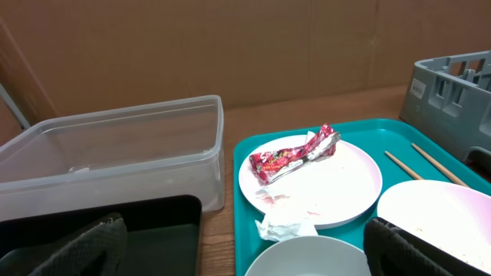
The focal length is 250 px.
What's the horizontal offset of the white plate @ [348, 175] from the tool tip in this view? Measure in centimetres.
Seen from the wrist camera, the white plate @ [348, 175] is offset from the fingertips by 14.2 centimetres to the right.
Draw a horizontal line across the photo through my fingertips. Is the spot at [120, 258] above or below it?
In the photo, the spot at [120, 258] is below the fingertips.
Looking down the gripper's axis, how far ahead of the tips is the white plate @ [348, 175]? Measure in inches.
Along the tool axis, the white plate @ [348, 175] sits beyond the tool tip by 8.5 inches.
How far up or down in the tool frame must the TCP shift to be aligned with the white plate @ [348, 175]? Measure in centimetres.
The up/down offset of the white plate @ [348, 175] from the tool axis, in the tool frame, is 12.4 centimetres down.
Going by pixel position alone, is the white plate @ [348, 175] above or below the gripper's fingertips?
The white plate @ [348, 175] appears above the gripper's fingertips in the 2D image.
